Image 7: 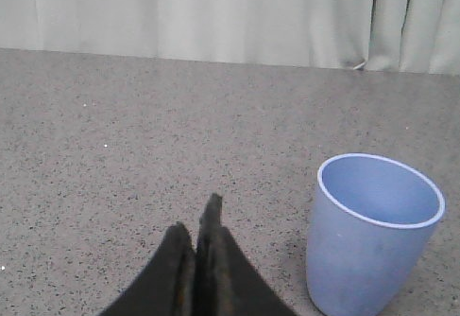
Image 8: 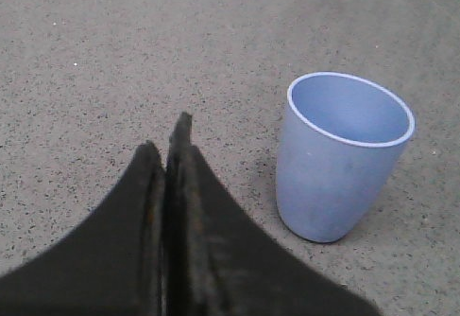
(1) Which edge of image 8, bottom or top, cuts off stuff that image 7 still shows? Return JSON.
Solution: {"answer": "top"}
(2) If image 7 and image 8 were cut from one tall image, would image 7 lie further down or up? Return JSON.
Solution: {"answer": "up"}
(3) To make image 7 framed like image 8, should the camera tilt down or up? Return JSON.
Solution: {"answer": "down"}
